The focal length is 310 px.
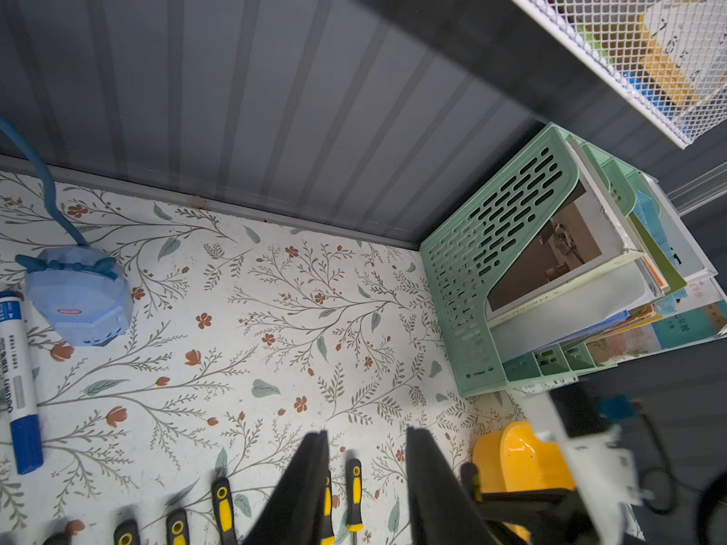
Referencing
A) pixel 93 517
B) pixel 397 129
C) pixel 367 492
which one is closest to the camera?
pixel 93 517

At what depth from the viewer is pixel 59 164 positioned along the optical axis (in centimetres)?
35.9

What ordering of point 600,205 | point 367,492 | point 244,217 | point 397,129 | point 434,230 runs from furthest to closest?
point 434,230 → point 244,217 → point 397,129 → point 367,492 → point 600,205

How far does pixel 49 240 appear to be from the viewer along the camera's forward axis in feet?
0.998

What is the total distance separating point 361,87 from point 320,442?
0.333 m

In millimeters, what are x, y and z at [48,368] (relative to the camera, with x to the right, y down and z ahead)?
(-273, 78, 264)

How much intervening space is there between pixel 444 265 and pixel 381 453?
0.284 metres

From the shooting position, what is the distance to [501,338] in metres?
0.453

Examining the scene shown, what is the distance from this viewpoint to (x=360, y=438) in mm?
365

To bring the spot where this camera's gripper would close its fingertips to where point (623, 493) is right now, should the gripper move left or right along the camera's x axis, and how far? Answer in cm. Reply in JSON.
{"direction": "right", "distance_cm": 16.7}

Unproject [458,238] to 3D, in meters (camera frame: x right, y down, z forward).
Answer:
(0.152, -0.051, 0.489)

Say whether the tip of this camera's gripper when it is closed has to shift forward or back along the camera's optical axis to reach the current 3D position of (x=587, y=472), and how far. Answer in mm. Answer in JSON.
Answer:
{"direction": "forward", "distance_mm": 111}

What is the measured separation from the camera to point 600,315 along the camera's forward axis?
0.342m

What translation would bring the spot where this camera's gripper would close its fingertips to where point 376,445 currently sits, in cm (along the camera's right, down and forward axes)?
(1.6, 14.6, 27.6)

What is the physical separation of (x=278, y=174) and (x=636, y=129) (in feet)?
1.657

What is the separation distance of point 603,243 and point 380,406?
1.008 ft

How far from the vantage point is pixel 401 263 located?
534mm

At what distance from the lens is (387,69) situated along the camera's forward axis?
1.032 feet

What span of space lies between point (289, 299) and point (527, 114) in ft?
1.229

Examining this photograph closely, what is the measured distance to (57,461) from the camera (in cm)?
24.3

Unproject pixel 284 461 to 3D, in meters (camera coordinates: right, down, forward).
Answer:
(-0.082, 0.184, 0.318)

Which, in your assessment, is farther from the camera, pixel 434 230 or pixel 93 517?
pixel 434 230

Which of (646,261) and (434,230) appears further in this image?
(434,230)

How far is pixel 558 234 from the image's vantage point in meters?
0.357

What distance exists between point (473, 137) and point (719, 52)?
0.215 meters

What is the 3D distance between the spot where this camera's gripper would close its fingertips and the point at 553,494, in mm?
234
